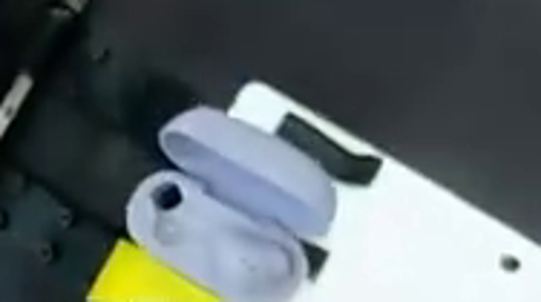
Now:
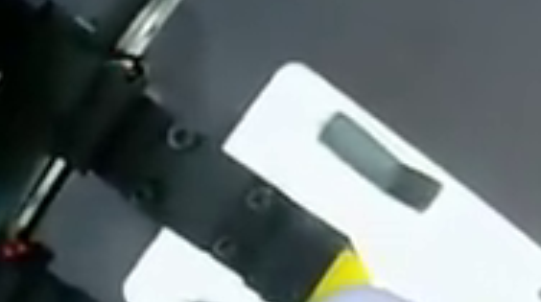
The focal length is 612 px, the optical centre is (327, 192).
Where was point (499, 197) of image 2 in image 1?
[455, 179]
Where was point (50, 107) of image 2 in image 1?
[10, 36]
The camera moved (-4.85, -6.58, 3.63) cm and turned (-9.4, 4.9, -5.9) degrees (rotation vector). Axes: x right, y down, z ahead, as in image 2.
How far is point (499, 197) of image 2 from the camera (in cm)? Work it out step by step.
In image 1: (455, 179)
Lens distortion: small
Corrected for the turn = (455, 179) rotated by (9.4, -4.9, 5.9) degrees = (409, 89)
Disparity in y = 89 − 197 = -108 px
Pixels from centre = 89 − 192 = -103 px
Depth = (focal length × move down − pixels from centre × move ahead) / disparity = (612 × (-6.58) − (-103) × 3.63) / (-108) = (-4026.96 − (-373.89)) / (-108) = -3653.07 / (-108) = 33.8 cm
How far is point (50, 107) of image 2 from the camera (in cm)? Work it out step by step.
In image 1: (10, 36)
Lens distortion: too large to triangulate
Estimated depth ≈ 10.7 cm
